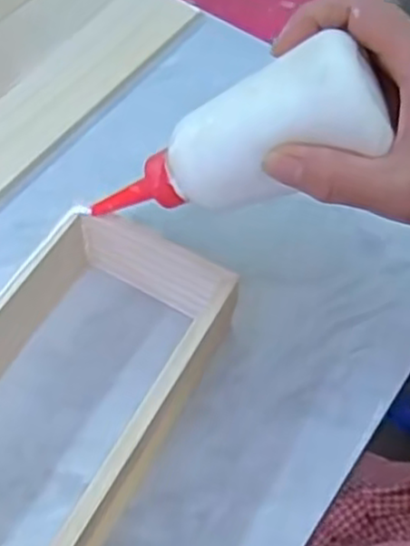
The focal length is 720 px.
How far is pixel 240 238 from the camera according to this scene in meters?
0.438

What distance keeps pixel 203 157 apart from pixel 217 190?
0.70 inches

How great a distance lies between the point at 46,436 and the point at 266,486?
0.381 ft

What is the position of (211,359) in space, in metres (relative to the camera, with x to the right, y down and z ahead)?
(0.003, 0.047, 0.399)

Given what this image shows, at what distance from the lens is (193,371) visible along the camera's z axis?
39.5 cm

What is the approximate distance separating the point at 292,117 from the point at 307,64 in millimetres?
23

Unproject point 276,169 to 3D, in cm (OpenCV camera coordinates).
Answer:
(3.1, -4.6, 31.3)

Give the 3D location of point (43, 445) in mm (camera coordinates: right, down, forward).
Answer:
(-85, 90, 382)

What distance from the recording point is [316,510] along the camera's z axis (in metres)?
0.372

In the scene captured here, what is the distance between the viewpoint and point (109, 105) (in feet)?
1.645

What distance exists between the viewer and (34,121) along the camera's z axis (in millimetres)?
489

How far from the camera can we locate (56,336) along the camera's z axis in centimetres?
41.3

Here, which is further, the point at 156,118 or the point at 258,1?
the point at 258,1

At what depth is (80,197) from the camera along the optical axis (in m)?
0.460

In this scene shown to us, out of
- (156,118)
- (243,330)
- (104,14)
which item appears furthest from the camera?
(104,14)

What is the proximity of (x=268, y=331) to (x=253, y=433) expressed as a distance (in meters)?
0.061

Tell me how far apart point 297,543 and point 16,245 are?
22.9 centimetres

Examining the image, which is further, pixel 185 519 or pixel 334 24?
pixel 185 519

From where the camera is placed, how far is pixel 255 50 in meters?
0.529

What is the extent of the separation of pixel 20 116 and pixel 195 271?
0.200 metres

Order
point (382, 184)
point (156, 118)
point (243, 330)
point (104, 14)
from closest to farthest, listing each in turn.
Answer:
point (382, 184) < point (243, 330) < point (156, 118) < point (104, 14)

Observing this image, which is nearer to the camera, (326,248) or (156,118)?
(326,248)

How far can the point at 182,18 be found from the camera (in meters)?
0.540
